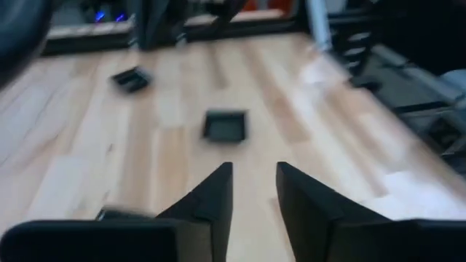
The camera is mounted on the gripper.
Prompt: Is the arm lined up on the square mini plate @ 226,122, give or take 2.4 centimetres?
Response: No

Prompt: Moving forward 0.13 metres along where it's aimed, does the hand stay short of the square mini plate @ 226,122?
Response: Yes

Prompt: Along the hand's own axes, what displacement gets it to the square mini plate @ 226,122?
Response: Left by 2.4 centimetres / down by 4.9 centimetres / forward by 23.9 centimetres

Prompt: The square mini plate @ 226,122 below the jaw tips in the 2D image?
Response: No

